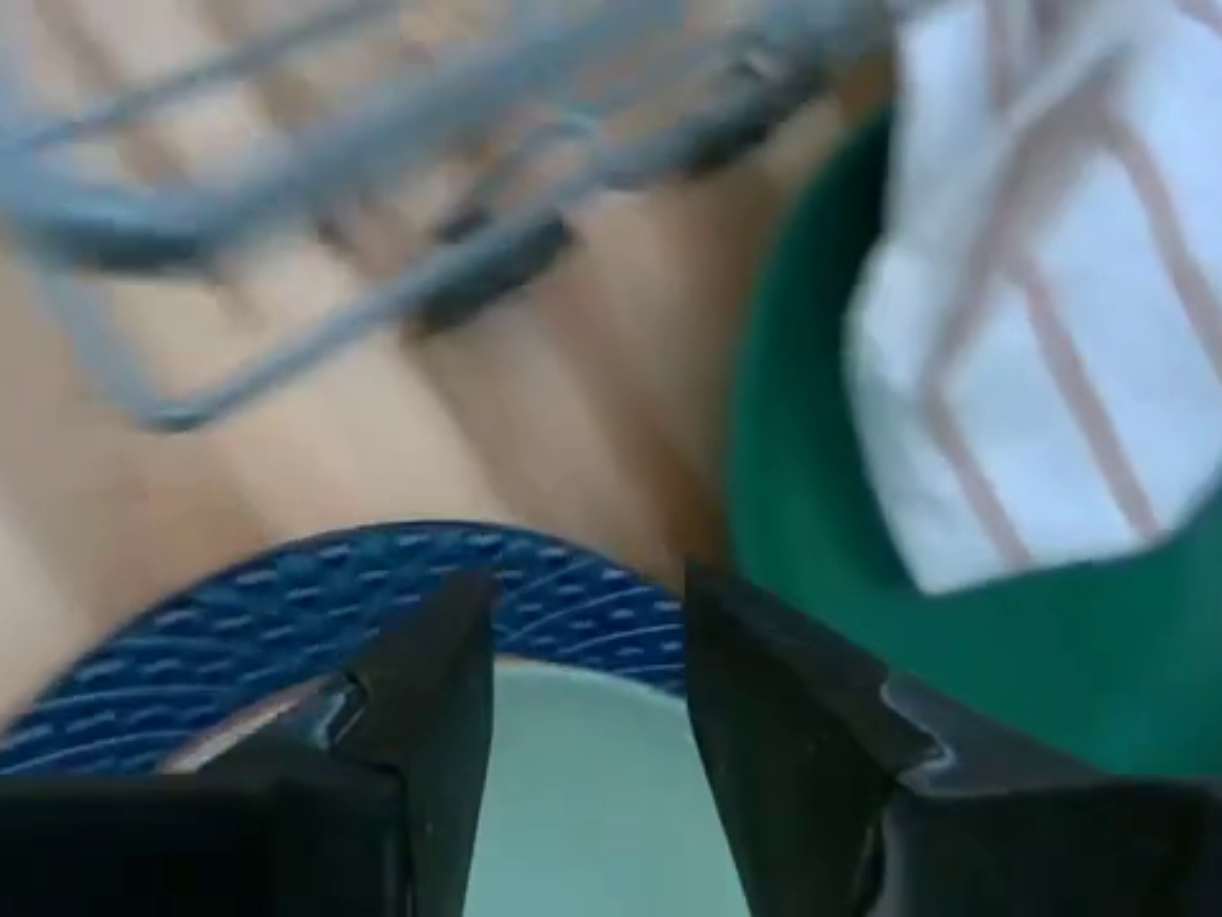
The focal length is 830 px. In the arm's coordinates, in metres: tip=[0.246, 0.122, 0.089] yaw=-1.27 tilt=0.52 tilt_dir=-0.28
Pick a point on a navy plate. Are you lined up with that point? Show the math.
Navy plate: at (271, 622)
Going straight down, the gripper lands at: (441, 562)
Error right in the picture ≈ -0.040 m
Error up in the picture ≈ -0.011 m
Picture right, in the arm's axes = (cos(yaw), sin(yaw)) = (cos(-1.27), sin(-1.27)) = (0.296, -0.955)
Picture up, in the arm's axes = (-sin(yaw), cos(yaw)) = (0.955, 0.296)
Move = error right * picture right + error up * picture up = -0.040 * (0.296, -0.955) + (-0.011) * (0.955, 0.296) = (-0.022, 0.035) m
New position = tip + move = (0.246, 0.122) + (-0.022, 0.035) = (0.224, 0.157) m
Length of the move = sqrt((-0.022)^2 + 0.035^2) = 0.041 m
Lined up (within 0.02 m)? 0.041 >= 0.02, so no
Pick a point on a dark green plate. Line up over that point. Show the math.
Dark green plate: at (1151, 658)
Going straight down, the gripper lands at: (441, 562)
Error right in the picture ≈ 0.249 m
Error up in the picture ≈ -0.037 m
Picture right, in the arm's axes = (cos(yaw), sin(yaw)) = (cos(-1.27), sin(-1.27)) = (0.296, -0.955)
Picture up, in the arm's axes = (-sin(yaw), cos(yaw)) = (0.955, 0.296)
Move = error right * picture right + error up * picture up = 0.249 * (0.296, -0.955) + (-0.037) * (0.955, 0.296) = (0.038, -0.249) m
New position = tip + move = (0.246, 0.122) + (0.038, -0.249) = (0.284, -0.127) m
Length of the move = sqrt(0.038^2 + (-0.249)^2) = 0.252 m
Lined up before the move (within 0.02 m)? 0.252 >= 0.02, so no
